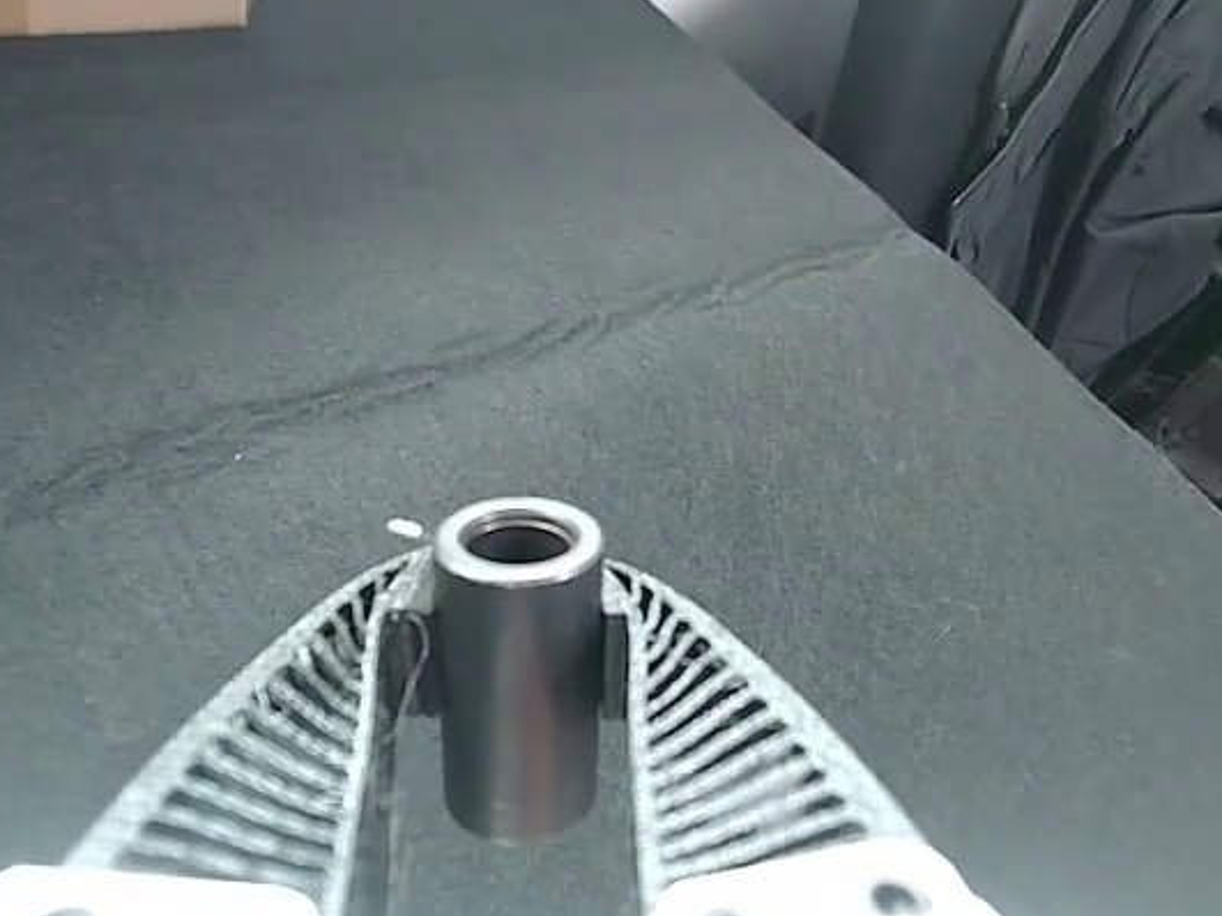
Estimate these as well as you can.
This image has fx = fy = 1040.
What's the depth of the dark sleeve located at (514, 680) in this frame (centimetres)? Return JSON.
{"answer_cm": 12.0}
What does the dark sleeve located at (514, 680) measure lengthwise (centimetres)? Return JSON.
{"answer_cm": 4.1}
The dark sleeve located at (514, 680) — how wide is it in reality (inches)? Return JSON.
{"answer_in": 0.8}
